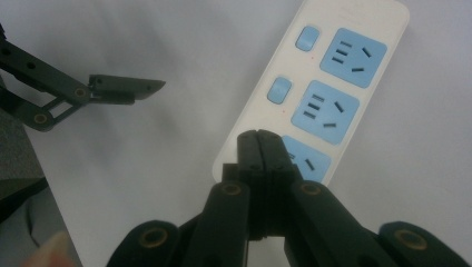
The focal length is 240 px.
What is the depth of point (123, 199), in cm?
19.2
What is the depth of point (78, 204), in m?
0.195
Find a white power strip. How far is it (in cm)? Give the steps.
Location: (312, 95)
Endpoints: (265, 70), (360, 117)
Span in the image = sqrt((360 - 265)^2 + (117 - 70)^2) = 106 px
True span: about 6.9 cm
Depth = focal length * true span / span in the image = 240 * 6.9 / 106 = 15.6 cm
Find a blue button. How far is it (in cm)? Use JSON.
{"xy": [310, 33], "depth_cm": 16.6}
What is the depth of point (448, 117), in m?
0.174
